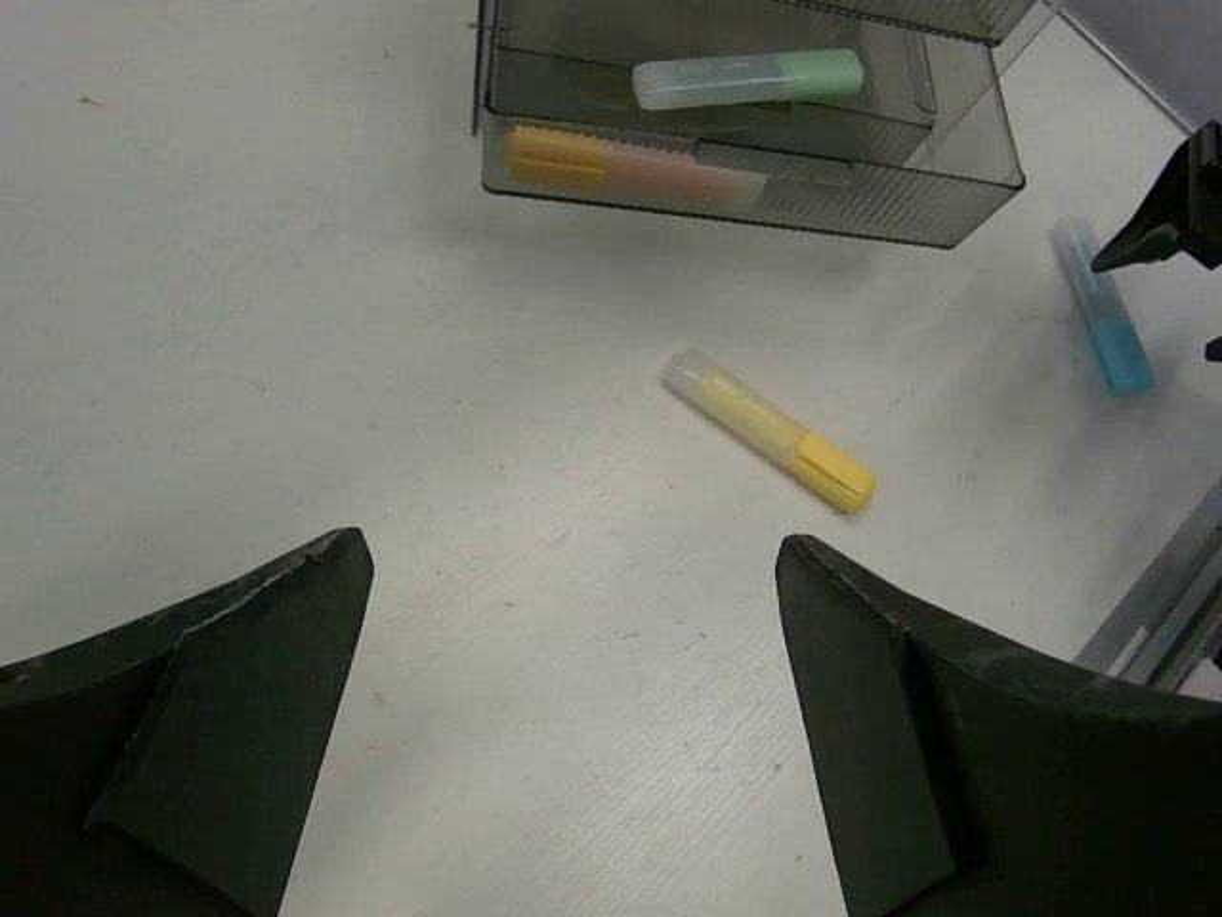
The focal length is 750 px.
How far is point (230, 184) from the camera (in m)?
0.371
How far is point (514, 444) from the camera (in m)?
0.356
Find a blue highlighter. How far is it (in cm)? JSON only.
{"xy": [1104, 331], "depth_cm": 43.6}
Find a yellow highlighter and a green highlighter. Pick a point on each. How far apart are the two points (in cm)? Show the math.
Yellow highlighter: at (768, 428), depth ~ 37.2 cm
Green highlighter: at (749, 79), depth ~ 36.2 cm
Offset across the image ~ 17.0 cm
Depth offset = 37.2 - 36.2 = 1.0 cm
Total distance = sqrt(offset across the image**2 + depth offset**2) = sqrt(17.0**2 + 1.0**2) = 17.0 cm
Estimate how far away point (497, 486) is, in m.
0.348
